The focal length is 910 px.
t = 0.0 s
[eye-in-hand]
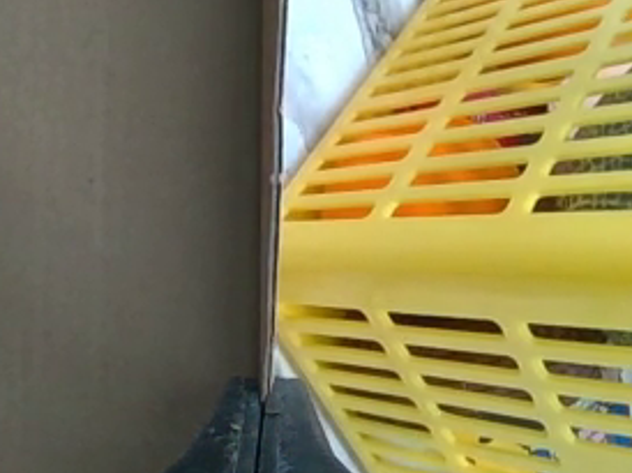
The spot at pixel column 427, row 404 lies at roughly 0.302 metres from the camera.
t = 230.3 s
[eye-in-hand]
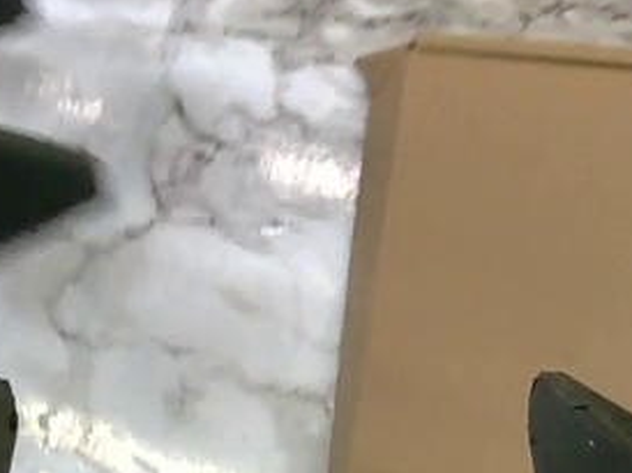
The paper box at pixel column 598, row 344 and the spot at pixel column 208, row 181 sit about 0.149 metres from each other.
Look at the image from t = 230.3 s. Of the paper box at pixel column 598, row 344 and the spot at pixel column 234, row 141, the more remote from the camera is the spot at pixel column 234, row 141.
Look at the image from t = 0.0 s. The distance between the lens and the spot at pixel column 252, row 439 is 0.112 metres.
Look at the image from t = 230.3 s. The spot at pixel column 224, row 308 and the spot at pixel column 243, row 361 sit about 0.021 metres from each other.
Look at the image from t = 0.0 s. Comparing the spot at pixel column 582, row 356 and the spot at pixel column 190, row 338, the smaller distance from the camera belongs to the spot at pixel column 190, row 338.
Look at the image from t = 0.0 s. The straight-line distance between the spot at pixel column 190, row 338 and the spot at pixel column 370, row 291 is 0.117 metres.
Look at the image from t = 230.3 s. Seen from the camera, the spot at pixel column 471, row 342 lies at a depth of 0.286 metres.
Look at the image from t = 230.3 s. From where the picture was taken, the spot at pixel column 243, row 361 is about 0.328 metres away.
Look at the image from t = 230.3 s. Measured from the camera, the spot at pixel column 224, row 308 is 0.331 metres away.
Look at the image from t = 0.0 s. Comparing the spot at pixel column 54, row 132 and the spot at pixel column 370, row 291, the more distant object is the spot at pixel column 370, row 291.
